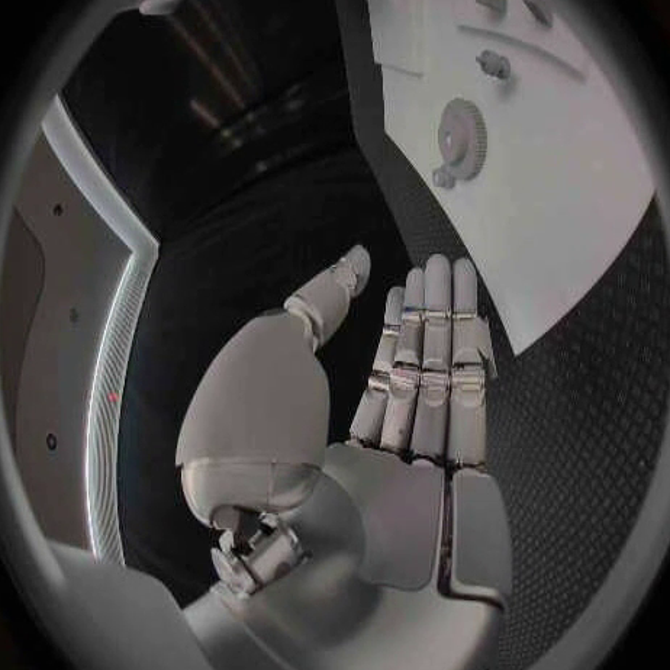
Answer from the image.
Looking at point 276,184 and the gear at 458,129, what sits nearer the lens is the gear at 458,129.
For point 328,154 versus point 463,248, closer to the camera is point 463,248.
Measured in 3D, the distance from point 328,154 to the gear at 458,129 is 1205mm.
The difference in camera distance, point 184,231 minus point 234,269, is 236mm.
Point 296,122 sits 860mm from the camera.
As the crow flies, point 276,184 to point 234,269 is 510mm.
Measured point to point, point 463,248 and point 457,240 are 13mm apart.
